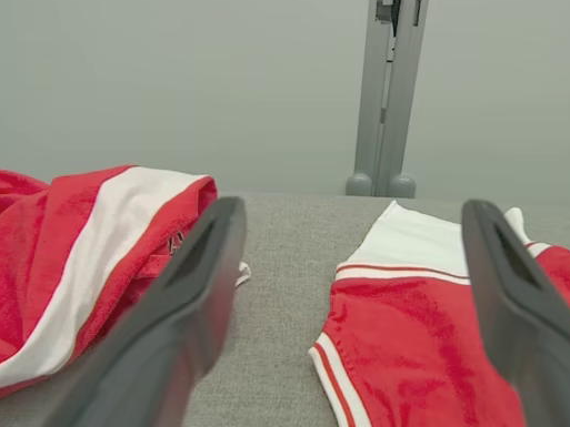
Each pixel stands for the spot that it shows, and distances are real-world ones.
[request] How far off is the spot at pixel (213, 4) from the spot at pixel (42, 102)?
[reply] 11.0 in or so.
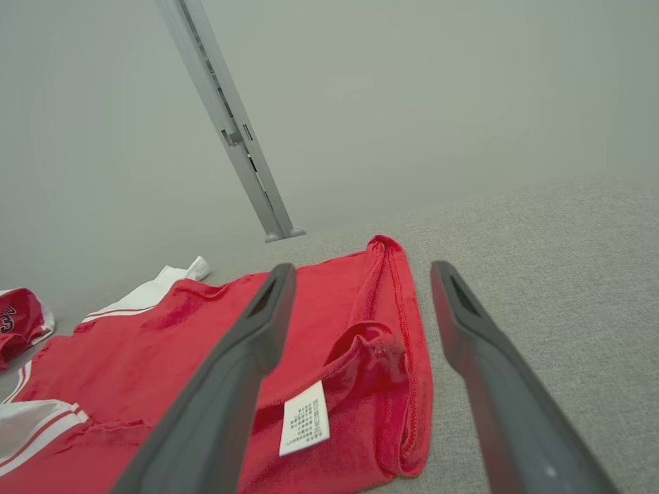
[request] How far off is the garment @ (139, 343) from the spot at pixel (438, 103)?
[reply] 26.5 in or so.
